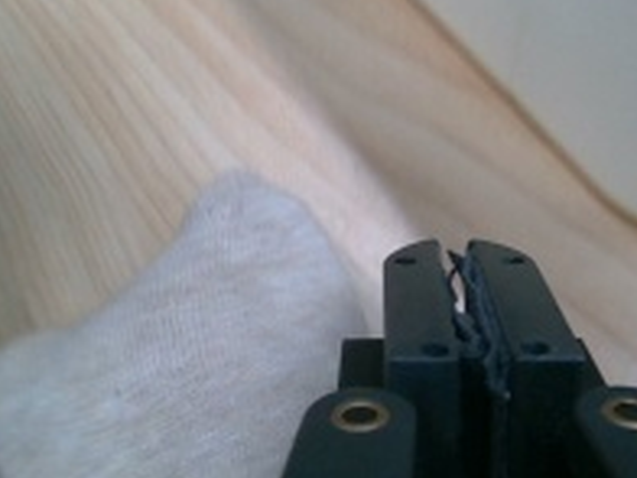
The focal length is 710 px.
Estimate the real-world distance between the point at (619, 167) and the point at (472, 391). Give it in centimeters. 8.2 centimeters.
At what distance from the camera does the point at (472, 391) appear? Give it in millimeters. 74 millimeters.
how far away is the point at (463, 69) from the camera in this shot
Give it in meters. 0.170 meters.
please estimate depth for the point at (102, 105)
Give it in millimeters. 170 millimeters.
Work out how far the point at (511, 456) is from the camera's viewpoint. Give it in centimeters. 6.9 centimeters.
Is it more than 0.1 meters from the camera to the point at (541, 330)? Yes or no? No.
